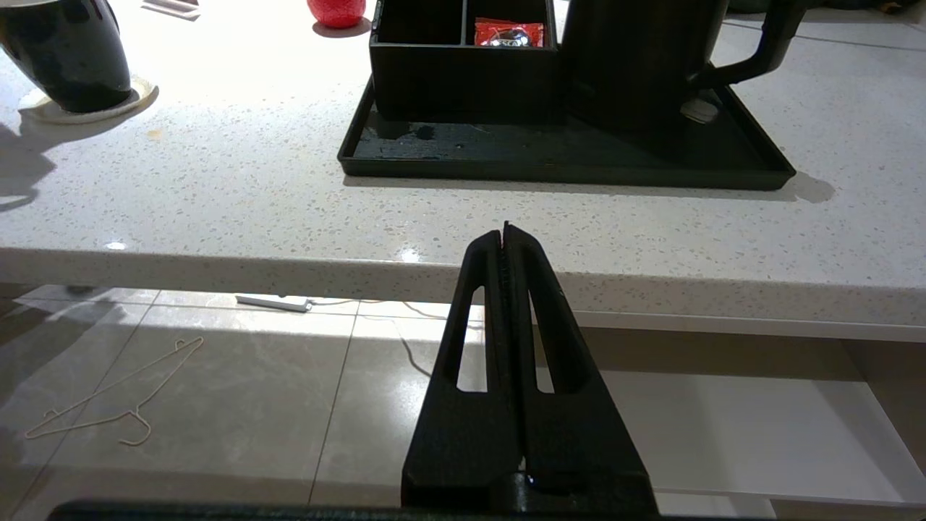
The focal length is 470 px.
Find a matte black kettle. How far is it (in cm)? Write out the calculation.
Position in the image: (638, 42)
Edge pixels: (563, 65), (778, 65)
Size in pixels = 778 − 563 = 215 px
True size ≈ 16.3 cm
Depth = focal length × true size / size in pixels = 470 × 16.3 / 215 = 35.6 cm
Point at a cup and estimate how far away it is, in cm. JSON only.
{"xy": [59, 33], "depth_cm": 38.4}
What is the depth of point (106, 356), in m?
1.25
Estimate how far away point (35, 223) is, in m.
0.33
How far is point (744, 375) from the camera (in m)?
0.65
